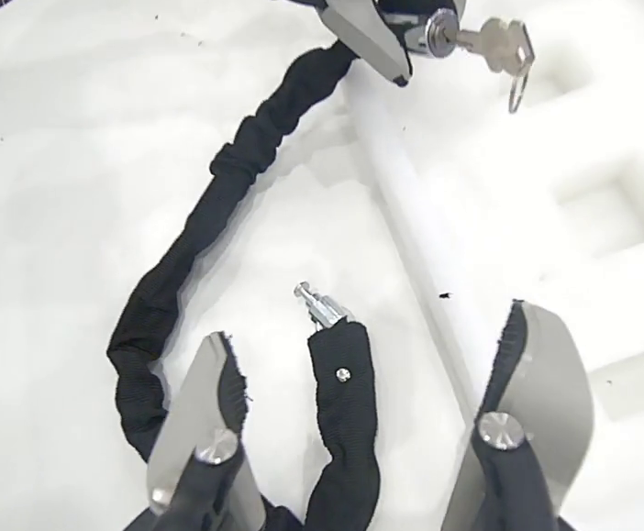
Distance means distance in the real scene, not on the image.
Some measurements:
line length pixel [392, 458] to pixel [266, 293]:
12cm.
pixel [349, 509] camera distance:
19cm.
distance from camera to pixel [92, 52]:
43cm.
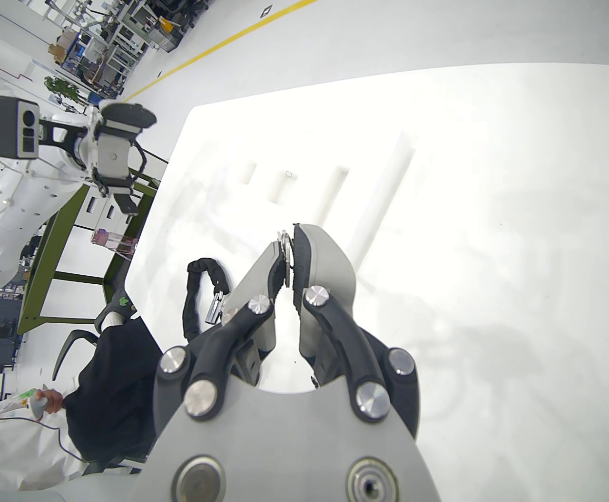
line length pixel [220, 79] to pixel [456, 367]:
278cm.
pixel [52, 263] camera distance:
82cm.
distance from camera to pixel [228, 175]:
42cm.
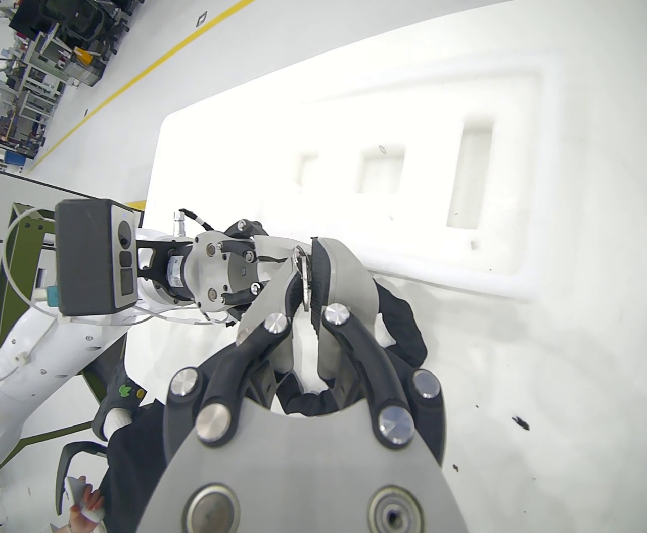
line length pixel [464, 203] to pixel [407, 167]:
6cm.
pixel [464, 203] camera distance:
21cm.
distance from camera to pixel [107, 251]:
13cm.
